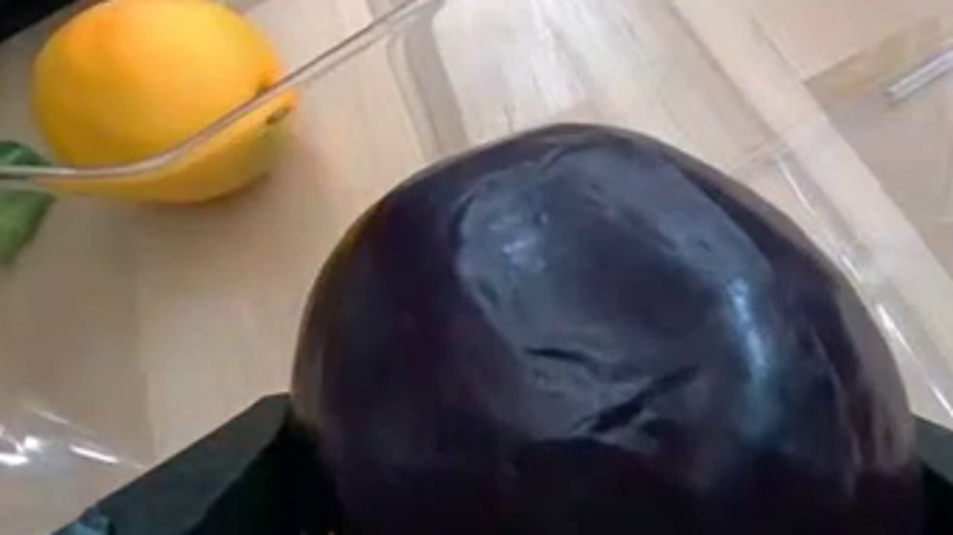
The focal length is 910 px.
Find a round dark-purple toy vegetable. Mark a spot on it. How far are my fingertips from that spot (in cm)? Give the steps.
Where the fingertips would meet: at (562, 443), depth ≈ 10.9 cm
Round dark-purple toy vegetable: at (606, 441), depth ≈ 7.4 cm
Ahead = object depth − fingertip depth = 7.4 − 10.9 = -3.5 cm
Right of the fingertips ≈ 0.0 cm
Down from the fingertips ≈ -0.6 cm
Distance = √(ahead² + right² + down²) = √((-3.5)² + 0.0² + (-0.6)²) = 3.6 cm
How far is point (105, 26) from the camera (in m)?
0.25
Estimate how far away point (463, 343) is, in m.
0.08
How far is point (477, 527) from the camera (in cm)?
7.6
